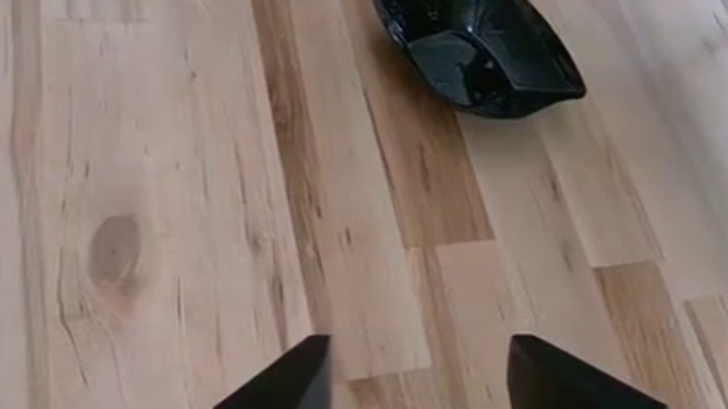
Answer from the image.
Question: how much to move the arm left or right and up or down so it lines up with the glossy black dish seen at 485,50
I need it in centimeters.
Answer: It needs 4.2 centimeters to the right and 4.7 centimeters up.

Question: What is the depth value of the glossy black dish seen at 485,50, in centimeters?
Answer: Its depth is about 28.1 centimeters.

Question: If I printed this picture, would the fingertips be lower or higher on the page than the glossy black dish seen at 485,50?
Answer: In the picture, the fingertips appear lower than the glossy black dish seen at 485,50.

